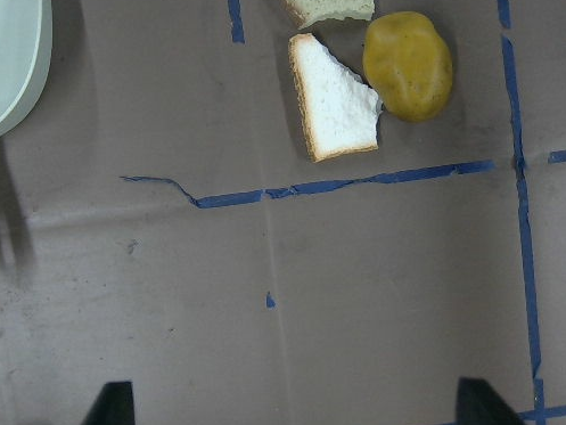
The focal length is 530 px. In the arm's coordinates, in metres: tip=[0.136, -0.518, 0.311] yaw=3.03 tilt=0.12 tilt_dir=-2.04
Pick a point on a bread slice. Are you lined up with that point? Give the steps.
Bread slice: pixel (338, 107)
Going straight down, the gripper lands at: (254, 265)
Error right in the image ≈ 0.073 m
Error up in the image ≈ 0.137 m
Image right, in the arm's axes = (cos(yaw), sin(yaw)) = (cos(3.03), sin(3.03)) = (-0.994, 0.111)
Image up, in the arm's axes = (-sin(yaw), cos(yaw)) = (-0.111, -0.994)
Move = error right × image right + error up × image up = 0.073 × (-0.994, 0.111) + 0.137 × (-0.111, -0.994) = (-0.088, -0.128) m
New position = tip + move = (0.136, -0.518) + (-0.088, -0.128) = (0.048, -0.646) m
Length of the move = √((-0.088)² + (-0.128)²) = 0.155 m
Lined up (within 0.02 m)? 0.155 ≥ 0.02, so no
